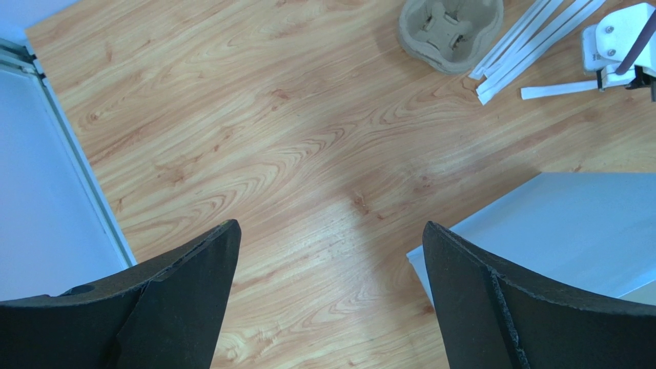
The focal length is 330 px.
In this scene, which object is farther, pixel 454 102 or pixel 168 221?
pixel 168 221

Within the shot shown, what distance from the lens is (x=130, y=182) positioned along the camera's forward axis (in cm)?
46.7

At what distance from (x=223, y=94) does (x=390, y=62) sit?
0.228m

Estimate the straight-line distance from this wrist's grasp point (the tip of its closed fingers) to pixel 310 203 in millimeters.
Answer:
305

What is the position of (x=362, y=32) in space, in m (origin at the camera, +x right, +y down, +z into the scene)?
(0.040, -0.205, 0.437)

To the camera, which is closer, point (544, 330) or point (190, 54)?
point (544, 330)

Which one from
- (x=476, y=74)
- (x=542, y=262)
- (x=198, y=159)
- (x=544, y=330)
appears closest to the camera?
(x=544, y=330)

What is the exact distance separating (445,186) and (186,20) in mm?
417

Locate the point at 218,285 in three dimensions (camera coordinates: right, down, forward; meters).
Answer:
(-0.042, 0.036, 0.121)

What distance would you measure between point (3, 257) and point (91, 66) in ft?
0.875

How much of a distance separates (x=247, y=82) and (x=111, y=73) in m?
0.193

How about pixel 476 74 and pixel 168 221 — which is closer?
pixel 476 74

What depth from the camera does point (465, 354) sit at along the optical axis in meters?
0.101

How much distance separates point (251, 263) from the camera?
1.517ft

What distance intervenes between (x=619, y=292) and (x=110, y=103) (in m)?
0.573

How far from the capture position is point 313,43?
44.2 centimetres

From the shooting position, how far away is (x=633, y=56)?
0.274m

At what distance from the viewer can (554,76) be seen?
0.426 meters

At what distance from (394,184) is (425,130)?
0.082 meters

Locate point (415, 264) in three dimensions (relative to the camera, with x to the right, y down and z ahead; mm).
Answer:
(108, 100, 430)

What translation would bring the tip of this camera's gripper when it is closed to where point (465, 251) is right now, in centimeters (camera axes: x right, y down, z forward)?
(4.3, 0.1, -4.4)

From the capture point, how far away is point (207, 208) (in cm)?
46.2

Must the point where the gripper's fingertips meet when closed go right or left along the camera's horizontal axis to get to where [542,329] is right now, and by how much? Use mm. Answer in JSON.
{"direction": "right", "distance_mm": 42}

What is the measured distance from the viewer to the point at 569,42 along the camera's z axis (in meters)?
0.423

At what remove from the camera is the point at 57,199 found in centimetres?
47.5

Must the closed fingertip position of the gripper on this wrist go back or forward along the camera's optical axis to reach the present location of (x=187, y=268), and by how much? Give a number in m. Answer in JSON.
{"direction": "back", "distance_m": 0.053}

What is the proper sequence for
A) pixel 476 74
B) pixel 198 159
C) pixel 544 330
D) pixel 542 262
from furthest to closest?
pixel 198 159
pixel 476 74
pixel 542 262
pixel 544 330
